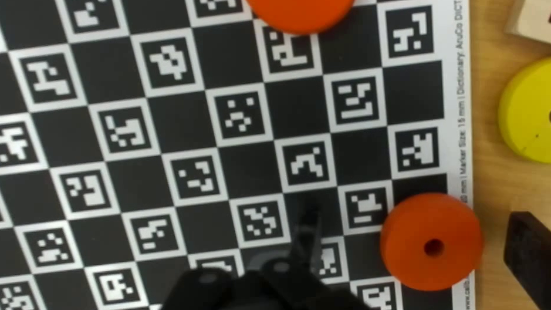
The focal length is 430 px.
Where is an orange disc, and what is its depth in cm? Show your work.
Position in the image: (432, 239)
Edge pixels: (380, 242), (482, 242)
Span in pixels = 482 - 380 = 102 px
Physical span ≈ 3.6 cm
Distance = focal length · physical span / span in pixels = 430 · 3.6 / 102 = 15.2 cm
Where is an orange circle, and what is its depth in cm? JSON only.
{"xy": [301, 4], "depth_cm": 12.8}
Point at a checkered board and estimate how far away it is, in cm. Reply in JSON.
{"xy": [166, 124], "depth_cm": 14.8}
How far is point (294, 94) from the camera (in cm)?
14.6
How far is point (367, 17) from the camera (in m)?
0.139
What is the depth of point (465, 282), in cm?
17.0
